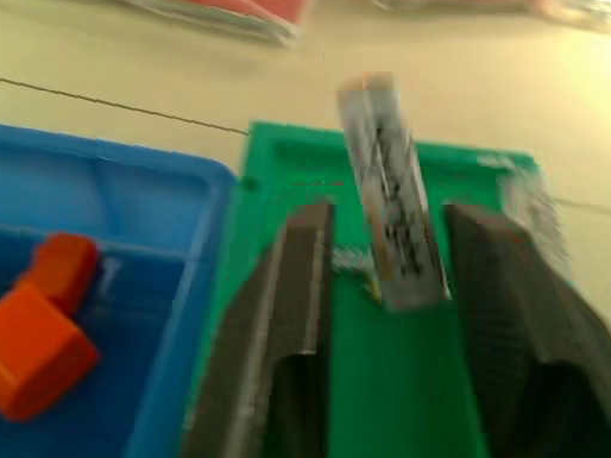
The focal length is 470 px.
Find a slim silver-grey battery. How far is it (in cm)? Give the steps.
Pixel: (378, 140)
Edge pixels: (361, 199), (422, 184)
Size in the image = √((422 - 361)² + (199 - 184)²) = 63 px
Physical size ≈ 1.3 cm
Distance = focal length · physical size / size in the image = 470 · 1.3 / 63 = 9.7 cm
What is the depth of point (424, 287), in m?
0.090
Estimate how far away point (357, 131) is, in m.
0.097
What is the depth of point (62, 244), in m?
0.194
